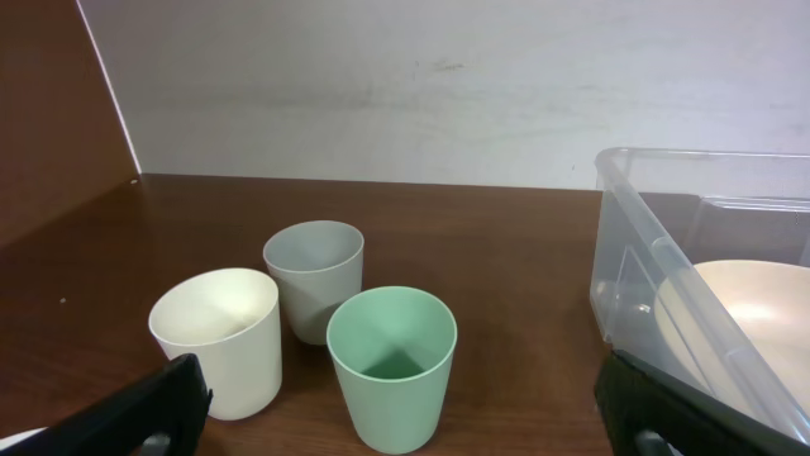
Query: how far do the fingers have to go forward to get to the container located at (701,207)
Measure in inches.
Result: 9.7
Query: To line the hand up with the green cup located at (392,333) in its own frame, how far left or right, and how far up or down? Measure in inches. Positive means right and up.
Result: -0.3, -4.7
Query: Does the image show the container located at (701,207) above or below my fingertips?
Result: Above
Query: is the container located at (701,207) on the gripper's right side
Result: Yes
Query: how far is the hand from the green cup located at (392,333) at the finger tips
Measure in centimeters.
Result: 19.6
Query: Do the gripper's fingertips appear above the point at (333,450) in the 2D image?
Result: Yes
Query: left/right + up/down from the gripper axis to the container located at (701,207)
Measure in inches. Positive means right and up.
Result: 9.8, -2.4
